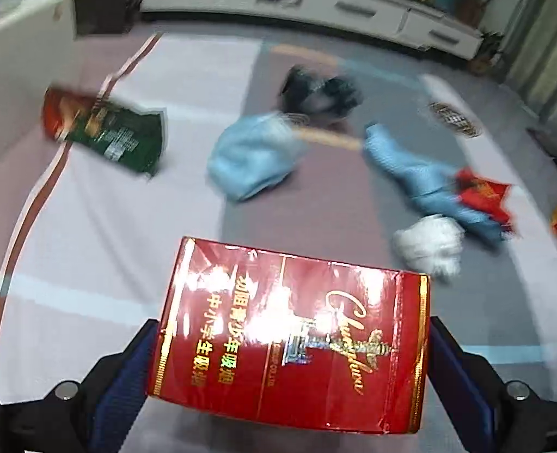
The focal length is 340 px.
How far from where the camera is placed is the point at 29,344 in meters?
0.151

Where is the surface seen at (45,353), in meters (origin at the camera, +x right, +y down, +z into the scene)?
(-0.138, 0.073, 0.151)

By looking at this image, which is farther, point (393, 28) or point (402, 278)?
point (393, 28)

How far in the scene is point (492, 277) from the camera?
0.250 m

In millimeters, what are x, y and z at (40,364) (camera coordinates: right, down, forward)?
(-140, 79, 146)

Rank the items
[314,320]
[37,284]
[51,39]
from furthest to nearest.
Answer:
[51,39], [37,284], [314,320]

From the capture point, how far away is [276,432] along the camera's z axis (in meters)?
0.153

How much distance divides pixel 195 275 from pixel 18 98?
0.284 meters

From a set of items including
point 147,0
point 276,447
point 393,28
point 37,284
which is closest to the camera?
point 276,447

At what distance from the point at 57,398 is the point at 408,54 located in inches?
88.73

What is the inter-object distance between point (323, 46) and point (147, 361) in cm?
182.7

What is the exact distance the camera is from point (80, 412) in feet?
0.203

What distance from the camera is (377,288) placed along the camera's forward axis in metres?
0.103

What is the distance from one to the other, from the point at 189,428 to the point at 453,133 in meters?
0.440

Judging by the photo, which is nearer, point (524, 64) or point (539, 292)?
point (539, 292)

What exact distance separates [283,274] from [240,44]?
0.434 metres

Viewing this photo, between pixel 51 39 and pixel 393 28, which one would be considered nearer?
pixel 51 39

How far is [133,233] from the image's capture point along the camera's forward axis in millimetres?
214

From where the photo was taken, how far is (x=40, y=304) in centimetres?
16.8

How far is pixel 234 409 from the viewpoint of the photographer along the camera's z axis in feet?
0.282

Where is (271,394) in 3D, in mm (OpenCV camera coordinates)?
(-2, 49, 88)

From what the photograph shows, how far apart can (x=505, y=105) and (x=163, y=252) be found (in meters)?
2.408

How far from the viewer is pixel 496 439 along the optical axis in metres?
0.053
